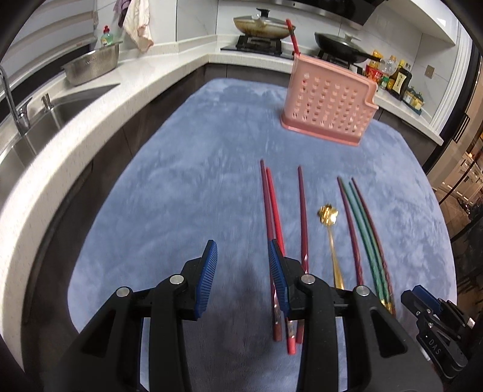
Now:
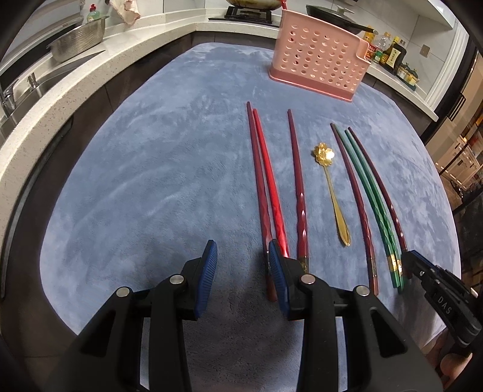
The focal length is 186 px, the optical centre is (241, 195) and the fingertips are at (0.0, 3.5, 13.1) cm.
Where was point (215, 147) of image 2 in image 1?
[232, 212]
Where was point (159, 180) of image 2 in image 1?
[184, 242]
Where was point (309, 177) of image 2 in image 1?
[314, 237]
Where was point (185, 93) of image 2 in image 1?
[201, 145]
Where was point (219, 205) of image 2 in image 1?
[236, 267]
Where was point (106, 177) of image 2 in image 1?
[133, 233]
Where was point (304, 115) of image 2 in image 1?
[313, 171]
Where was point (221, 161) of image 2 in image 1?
[238, 226]
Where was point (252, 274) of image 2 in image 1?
[262, 322]
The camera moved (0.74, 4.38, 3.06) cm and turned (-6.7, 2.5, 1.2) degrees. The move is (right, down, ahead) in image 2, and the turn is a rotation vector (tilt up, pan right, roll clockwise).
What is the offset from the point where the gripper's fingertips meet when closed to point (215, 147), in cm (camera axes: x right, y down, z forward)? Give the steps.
In image 1: (232, 212)
Lens distortion: small
With the camera's turn undone = (232, 212) rotated by (6.7, -2.5, -1.2) degrees = (224, 190)
Parallax in y = 190 - 147 = 43 px
Pixels from centre = 190 - 195 = -5 px
Depth = (focal length * move down - pixels from centre * move ahead) / parallax = (186 * 4.38 - (-5) * 3.06) / 43 = (814.68 - (-15.3)) / 43 = 829.98 / 43 = 19.3 cm
Right of the camera ~ -2.8 cm
Down from the camera ~ -5.2 cm
From the fingertips = (right, down, depth) - fingertips = (-2.8, -5.2, 19.3) - (0.0, 3.5, 13.1) = (-2.8, -8.7, 6.2) cm
Between the fingers? no
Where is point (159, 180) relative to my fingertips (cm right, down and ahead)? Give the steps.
In image 1: (184, 242)
Lens distortion: too large to triangulate
Depth by eye ~ 16.4 cm
Right of the camera ~ -7.8 cm
Down from the camera ~ -1.5 cm
From the fingertips = (right, down, depth) - fingertips = (-7.8, -1.5, 16.4) - (0.0, 3.5, 13.1) = (-7.8, -5.0, 3.3) cm
Between the fingers? no
